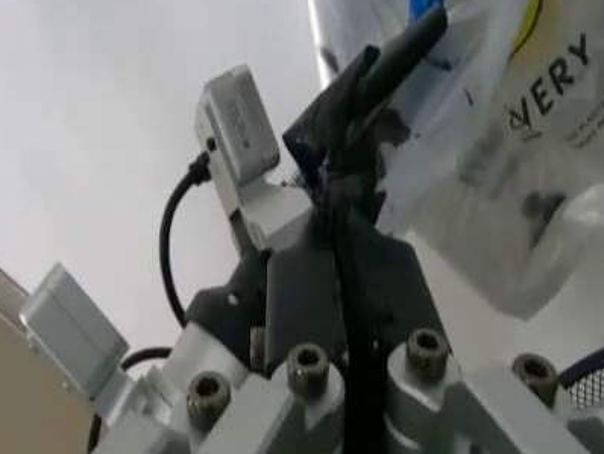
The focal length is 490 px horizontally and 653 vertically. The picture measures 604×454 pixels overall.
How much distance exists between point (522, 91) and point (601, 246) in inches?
5.90

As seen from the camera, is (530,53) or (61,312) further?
(530,53)

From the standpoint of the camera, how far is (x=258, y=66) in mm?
481

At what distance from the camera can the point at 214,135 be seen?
23.7cm

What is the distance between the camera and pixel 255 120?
0.238m

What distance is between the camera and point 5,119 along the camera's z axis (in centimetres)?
64.8

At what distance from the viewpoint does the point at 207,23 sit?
47.8 centimetres

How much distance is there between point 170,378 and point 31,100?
0.522 m

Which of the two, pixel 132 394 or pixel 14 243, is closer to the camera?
pixel 132 394

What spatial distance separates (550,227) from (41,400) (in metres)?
2.145

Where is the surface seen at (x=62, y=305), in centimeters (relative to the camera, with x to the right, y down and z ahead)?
(-9.9, 2.5, 20.0)

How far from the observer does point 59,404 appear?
206.0 cm

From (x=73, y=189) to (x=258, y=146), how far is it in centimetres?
52.8

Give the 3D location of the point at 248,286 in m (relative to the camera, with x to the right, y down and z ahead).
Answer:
(-0.025, 0.021, 0.229)

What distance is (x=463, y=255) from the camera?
0.430 m

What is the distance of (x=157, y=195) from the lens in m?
0.623

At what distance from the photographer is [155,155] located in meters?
0.588

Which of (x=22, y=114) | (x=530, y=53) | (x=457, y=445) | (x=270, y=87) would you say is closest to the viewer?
(x=457, y=445)

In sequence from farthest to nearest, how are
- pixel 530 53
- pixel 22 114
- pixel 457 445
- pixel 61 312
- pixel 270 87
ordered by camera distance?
1. pixel 22 114
2. pixel 270 87
3. pixel 530 53
4. pixel 61 312
5. pixel 457 445

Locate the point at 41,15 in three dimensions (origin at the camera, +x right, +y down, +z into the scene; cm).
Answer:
(-29.5, -17.9, 54.2)

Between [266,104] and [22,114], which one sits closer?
[266,104]

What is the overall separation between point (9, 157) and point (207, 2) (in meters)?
0.408

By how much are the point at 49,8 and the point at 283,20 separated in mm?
279
